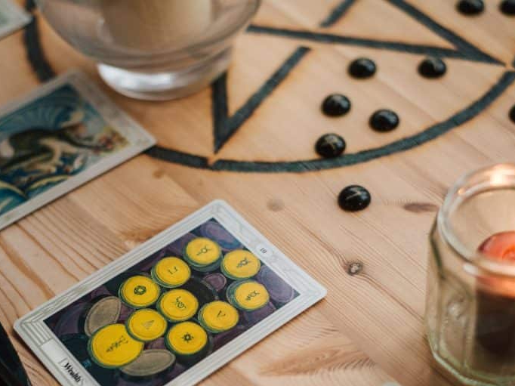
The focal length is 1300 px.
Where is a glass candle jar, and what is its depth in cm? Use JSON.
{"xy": [507, 277], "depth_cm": 45.5}
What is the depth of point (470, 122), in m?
0.580
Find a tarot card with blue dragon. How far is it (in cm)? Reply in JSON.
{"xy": [16, 161], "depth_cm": 59.0}
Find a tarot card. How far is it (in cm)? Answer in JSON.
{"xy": [167, 316], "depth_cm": 52.2}
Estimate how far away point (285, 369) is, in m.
0.504
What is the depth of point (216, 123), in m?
0.600
